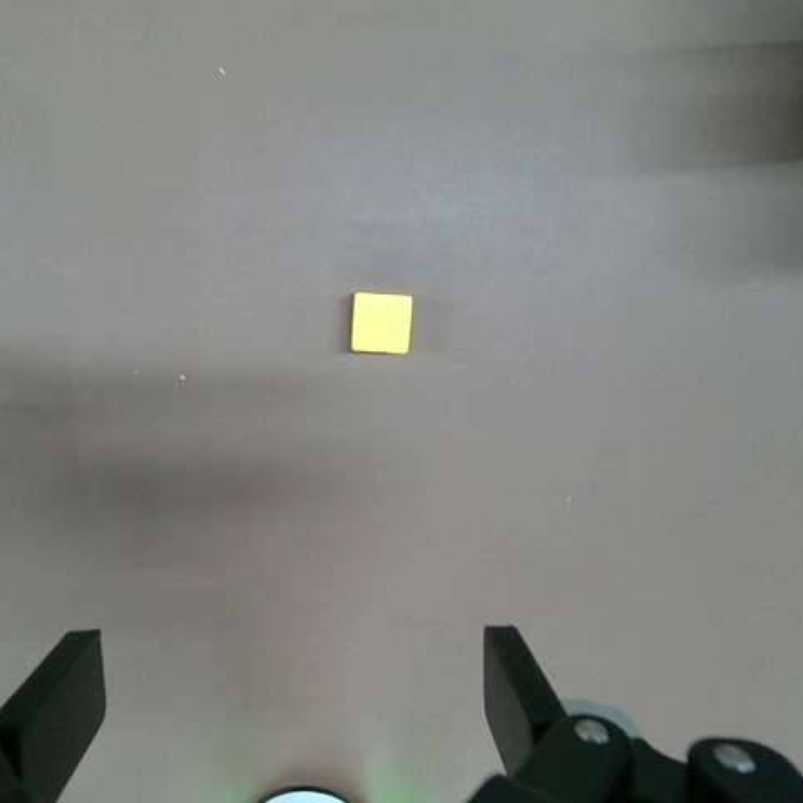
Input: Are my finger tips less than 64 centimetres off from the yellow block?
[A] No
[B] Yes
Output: [B]
